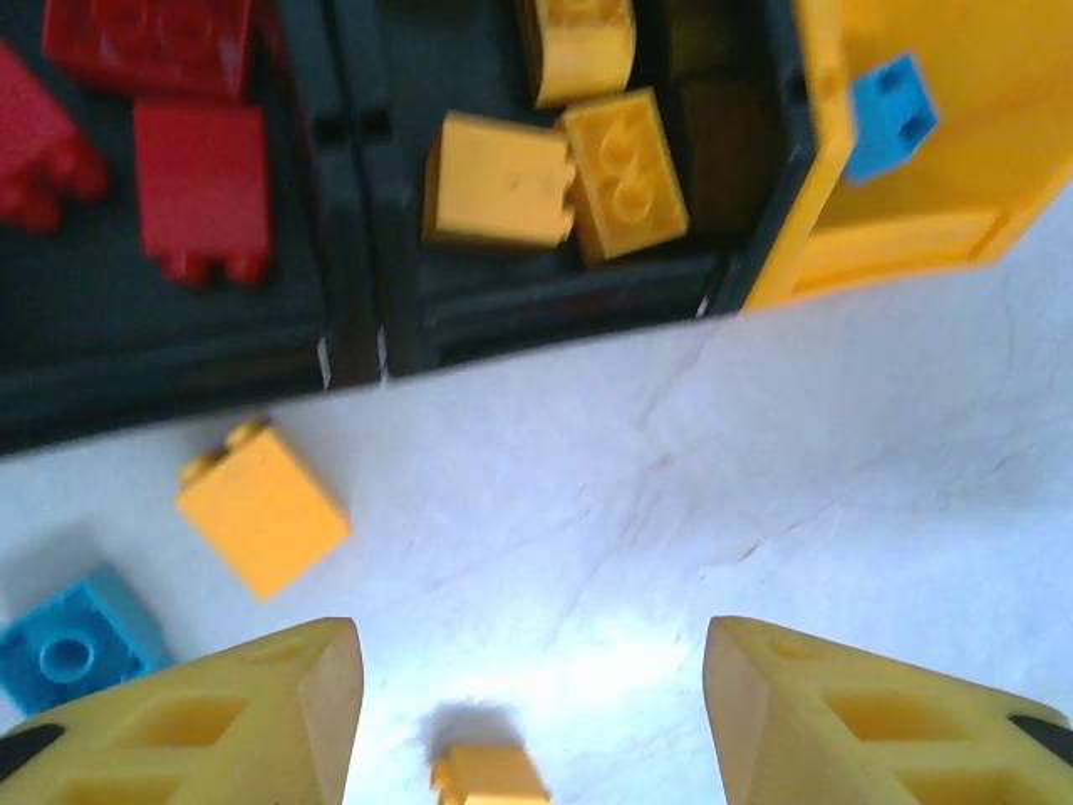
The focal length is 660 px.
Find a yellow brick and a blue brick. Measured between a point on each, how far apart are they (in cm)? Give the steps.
Yellow brick: pixel (260, 505), depth ≈ 18.3 cm
Blue brick: pixel (889, 114), depth ≈ 22.5 cm
Offset across the image ≈ 23.7 cm
Depth offset = 22.5 - 18.3 = 4.2 cm
Total distance = √(offset across the image² + depth offset²) = √(23.7² + 4.2²) = 24.1 cm
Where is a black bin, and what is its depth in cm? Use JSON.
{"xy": [327, 321], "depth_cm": 17.0}
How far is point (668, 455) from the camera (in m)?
0.25
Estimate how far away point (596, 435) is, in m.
0.24
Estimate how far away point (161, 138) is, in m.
0.17
